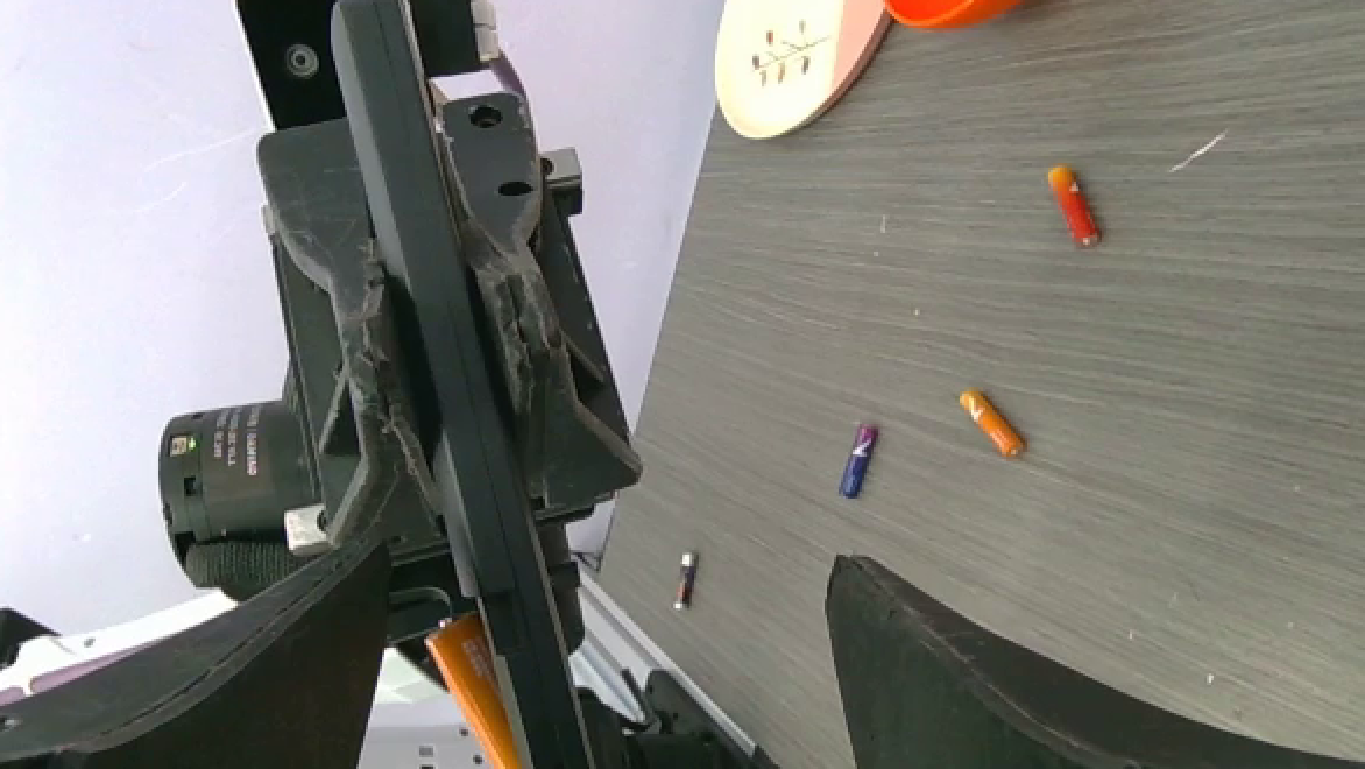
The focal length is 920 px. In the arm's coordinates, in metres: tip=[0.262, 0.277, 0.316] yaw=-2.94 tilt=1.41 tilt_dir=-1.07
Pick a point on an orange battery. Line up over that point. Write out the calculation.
Orange battery: pixel (974, 399)
Spot straight below the gripper: (606, 561)
Offset right in the image ≈ -0.155 m, after correcting for the viewing angle (in raw pixels, the point is right of the landing spot)
Offset up in the image ≈ 0.149 m
Image right, in the arm's axes = (cos(yaw), sin(yaw)) = (cos(-2.94), sin(-2.94)) = (-0.980, -0.200)
Image up, in the arm's axes = (-sin(yaw), cos(yaw)) = (0.200, -0.980)
Move = offset right * image right + offset up * image up = -0.155 * (-0.980, -0.200) + 0.149 * (0.200, -0.980) = (0.182, -0.115) m
Goal = tip + move = (0.262, 0.277) + (0.182, -0.115) = (0.444, 0.162) m
Distance to move = sqrt(0.182^2 + (-0.115)^2) = 0.215 m
Already lined up (within 0.02 m)? 0.215 >= 0.02, so no
